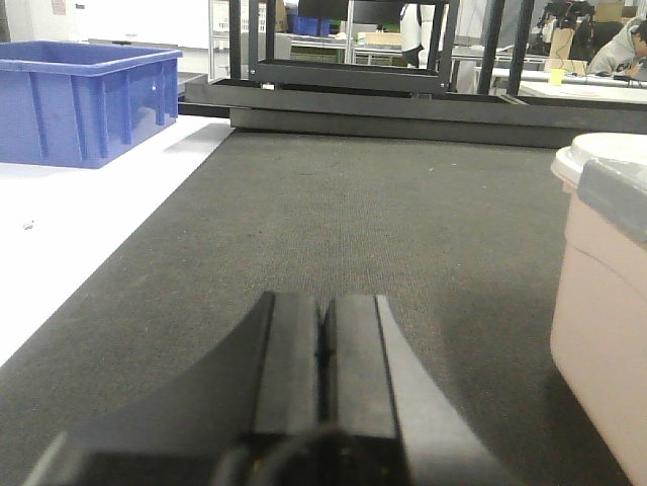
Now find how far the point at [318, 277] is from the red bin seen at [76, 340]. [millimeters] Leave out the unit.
Not visible.
Distance, the point at [192, 433] to the point at [116, 382]? [millimeters] Leave out the unit.
275
